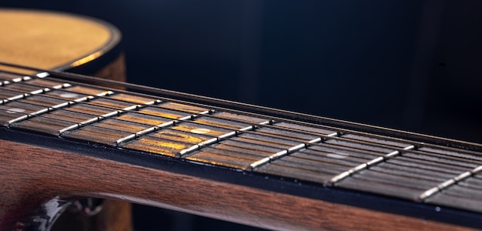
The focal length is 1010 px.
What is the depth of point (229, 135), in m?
0.34
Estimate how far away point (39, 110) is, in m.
0.36
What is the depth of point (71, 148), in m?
0.33
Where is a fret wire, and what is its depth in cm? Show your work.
Pixel: (55, 108)
Edge pixels: (5, 123), (112, 92)
Apparent size = √((112 - 5)² + (123 - 92)²) = 111 px
Physical size ≈ 4.0 cm
Depth = focal length × physical size / apparent size = 1010 × 4.0 / 111 = 36.4 cm
